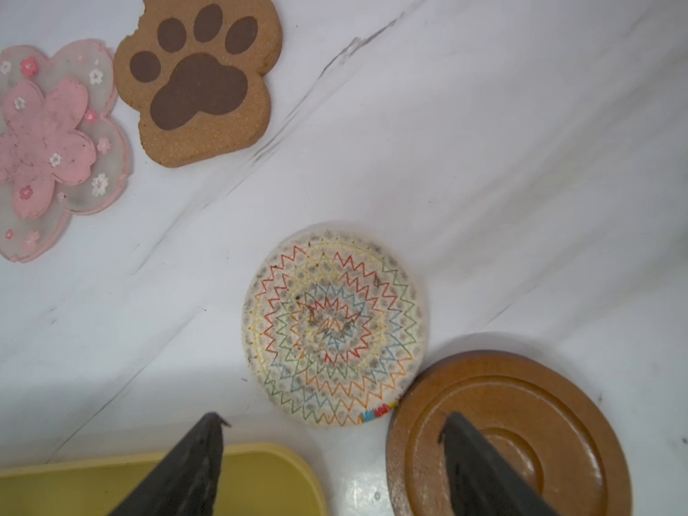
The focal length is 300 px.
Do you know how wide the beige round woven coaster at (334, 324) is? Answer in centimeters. 10.3 cm
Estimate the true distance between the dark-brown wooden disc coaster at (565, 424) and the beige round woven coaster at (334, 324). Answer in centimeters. 11.9 cm
